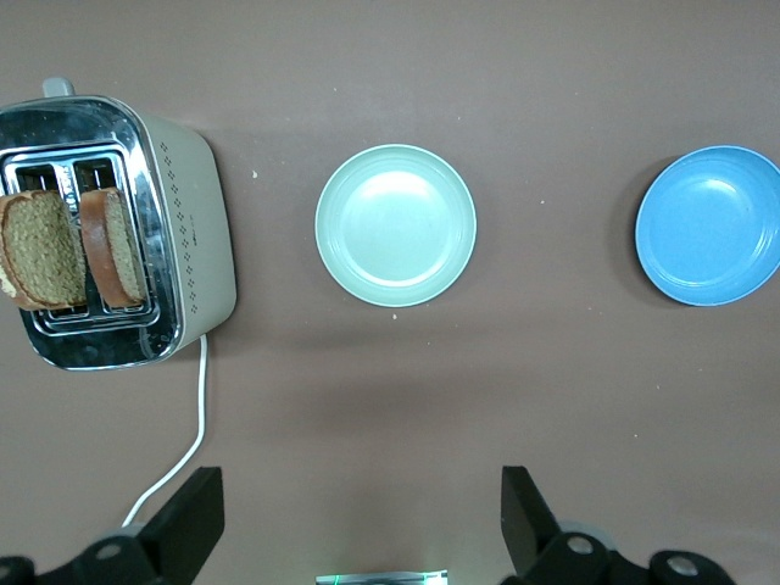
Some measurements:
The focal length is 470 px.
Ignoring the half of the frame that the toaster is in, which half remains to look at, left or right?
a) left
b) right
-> b
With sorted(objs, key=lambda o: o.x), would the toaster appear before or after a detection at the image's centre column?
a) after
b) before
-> b
